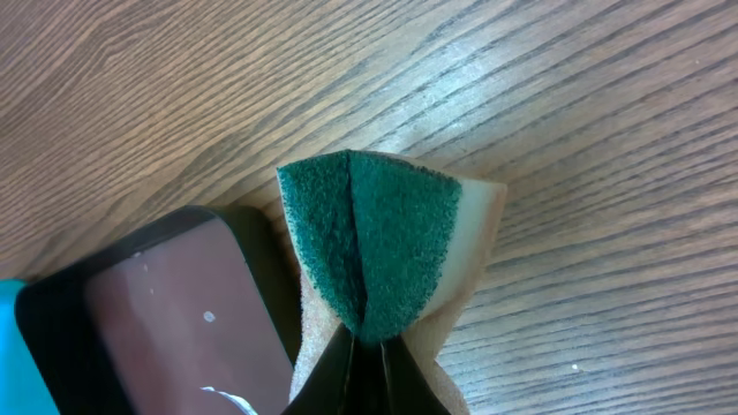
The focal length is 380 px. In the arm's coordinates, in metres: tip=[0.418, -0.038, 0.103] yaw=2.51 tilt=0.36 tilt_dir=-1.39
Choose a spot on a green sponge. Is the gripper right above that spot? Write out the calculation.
Green sponge: at (370, 205)
Where the gripper would land: (364, 343)
Offset right in the picture: about 0.002 m
Offset up in the picture: about 0.036 m
Picture right, in the arm's axes = (cos(yaw), sin(yaw)) = (cos(2.51), sin(2.51)) = (-0.807, 0.590)
Picture up, in the arm's axes = (-sin(yaw), cos(yaw)) = (-0.590, -0.807)
Move = offset right * picture right + offset up * picture up = 0.002 * (-0.807, 0.590) + 0.036 * (-0.590, -0.807) = (-0.023, -0.028) m
New position = tip + move = (0.418, -0.038) + (-0.023, -0.028) = (0.395, -0.066) m
Length of the move = sqrt((-0.023)^2 + (-0.028)^2) = 0.036 m
Lined up (within 0.02 m)? 0.036 >= 0.02, so no
